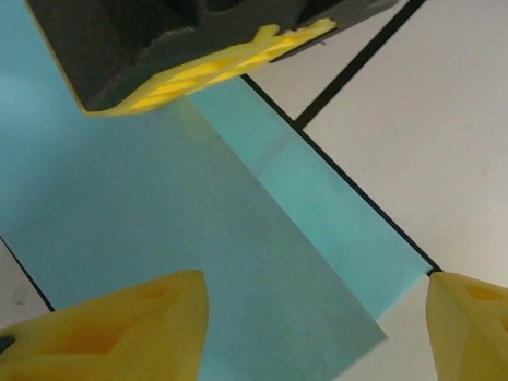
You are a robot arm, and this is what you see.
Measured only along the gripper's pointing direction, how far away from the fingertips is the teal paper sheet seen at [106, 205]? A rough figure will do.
That'd be 5 cm.
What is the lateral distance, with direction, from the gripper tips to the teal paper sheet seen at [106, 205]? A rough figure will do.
Approximately 7 cm left.
